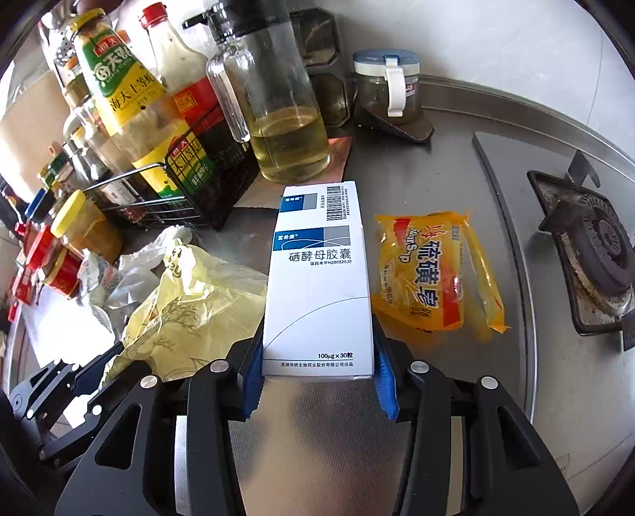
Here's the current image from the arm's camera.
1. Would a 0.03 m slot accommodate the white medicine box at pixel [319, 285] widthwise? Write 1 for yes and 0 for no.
0
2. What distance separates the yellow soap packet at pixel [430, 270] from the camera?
around 0.131 m
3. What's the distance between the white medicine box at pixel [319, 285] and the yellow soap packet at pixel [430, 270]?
around 0.071 m
